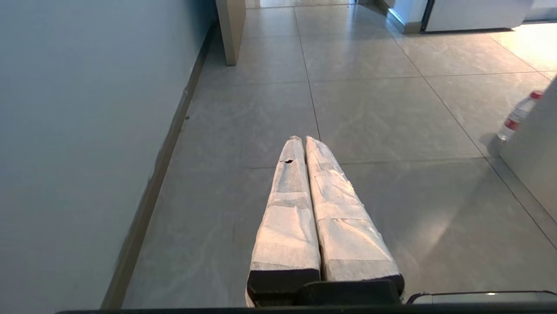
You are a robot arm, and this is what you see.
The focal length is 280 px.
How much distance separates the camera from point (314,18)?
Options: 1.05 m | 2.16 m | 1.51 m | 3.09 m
2.16 m
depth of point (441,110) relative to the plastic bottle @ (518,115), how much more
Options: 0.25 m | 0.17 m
0.25 m
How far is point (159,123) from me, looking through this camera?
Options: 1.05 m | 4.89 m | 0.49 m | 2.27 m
1.05 m
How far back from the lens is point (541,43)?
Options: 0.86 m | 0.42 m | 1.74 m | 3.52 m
1.74 m
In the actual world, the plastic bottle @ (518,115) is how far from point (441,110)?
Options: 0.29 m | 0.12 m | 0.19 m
0.29 m
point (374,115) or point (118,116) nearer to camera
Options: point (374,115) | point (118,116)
point (118,116)
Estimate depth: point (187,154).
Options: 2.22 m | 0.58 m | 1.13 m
1.13 m
